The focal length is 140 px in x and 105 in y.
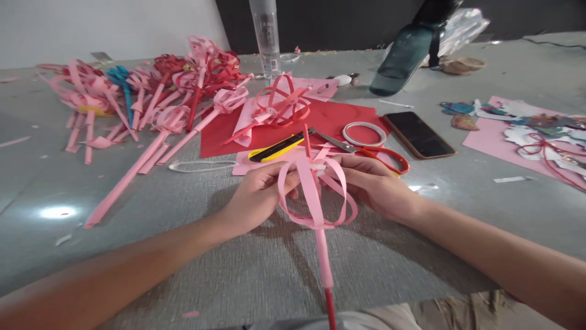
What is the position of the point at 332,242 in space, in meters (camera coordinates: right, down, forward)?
(0.058, 0.144, 0.203)

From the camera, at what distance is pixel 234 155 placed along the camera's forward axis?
0.293 m

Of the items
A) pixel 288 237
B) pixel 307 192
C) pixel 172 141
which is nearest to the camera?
pixel 307 192

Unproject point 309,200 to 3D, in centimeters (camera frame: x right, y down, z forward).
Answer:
(1.8, 4.6, 14.4)

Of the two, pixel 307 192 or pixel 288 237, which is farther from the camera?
pixel 288 237

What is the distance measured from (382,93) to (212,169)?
1.686ft

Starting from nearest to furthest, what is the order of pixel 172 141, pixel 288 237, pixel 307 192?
pixel 307 192, pixel 288 237, pixel 172 141

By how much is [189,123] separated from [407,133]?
0.579m

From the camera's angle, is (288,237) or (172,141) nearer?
(288,237)

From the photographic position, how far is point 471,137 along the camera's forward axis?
1.028 ft

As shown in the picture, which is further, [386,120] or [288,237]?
[386,120]

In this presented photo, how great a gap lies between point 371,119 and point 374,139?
8.1 cm

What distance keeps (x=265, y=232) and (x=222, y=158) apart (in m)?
0.198

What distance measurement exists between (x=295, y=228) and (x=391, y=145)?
0.284 metres

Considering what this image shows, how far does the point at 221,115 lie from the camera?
36.4 cm

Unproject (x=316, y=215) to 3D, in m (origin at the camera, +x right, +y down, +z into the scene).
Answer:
(0.025, 0.066, 0.145)

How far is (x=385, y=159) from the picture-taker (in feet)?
0.914

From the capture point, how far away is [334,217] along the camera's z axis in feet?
0.729

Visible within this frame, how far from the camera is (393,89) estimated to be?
388 millimetres

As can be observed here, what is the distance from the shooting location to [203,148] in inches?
12.13

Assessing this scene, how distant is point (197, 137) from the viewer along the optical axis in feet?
1.070

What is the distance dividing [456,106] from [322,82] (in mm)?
361

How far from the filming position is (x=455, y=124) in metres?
0.335
